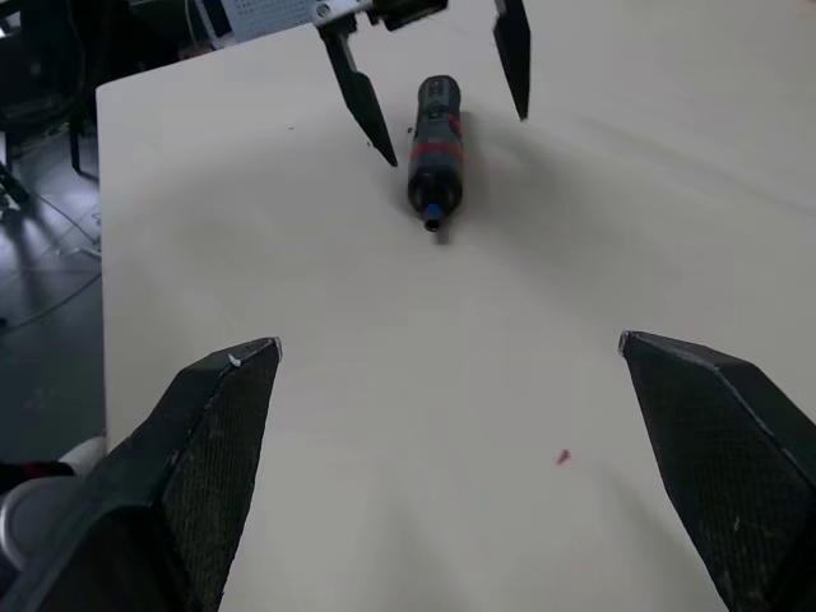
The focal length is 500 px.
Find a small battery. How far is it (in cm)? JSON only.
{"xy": [435, 184], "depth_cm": 28.1}
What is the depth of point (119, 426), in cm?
23.1
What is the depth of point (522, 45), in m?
0.26
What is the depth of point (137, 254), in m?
0.32
